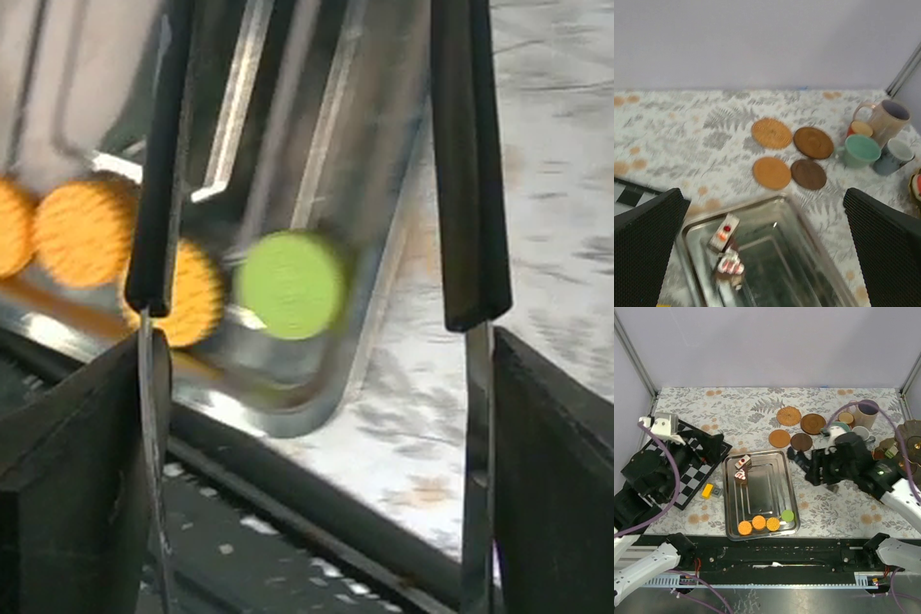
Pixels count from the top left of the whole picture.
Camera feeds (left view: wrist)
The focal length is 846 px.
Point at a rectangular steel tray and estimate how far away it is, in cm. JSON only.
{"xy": [291, 14], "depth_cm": 34.5}
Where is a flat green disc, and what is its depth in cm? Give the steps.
Position in the image: (293, 283)
Edges: (291, 231), (291, 340)
Size in the image = 340 - 231 = 109 px
True size ≈ 4.6 cm
Distance from the camera = focal length · true size / size in the image = 846 · 4.6 / 109 = 35.7 cm
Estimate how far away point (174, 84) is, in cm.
13.5
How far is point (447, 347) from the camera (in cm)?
34.0
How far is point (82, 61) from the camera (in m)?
0.382
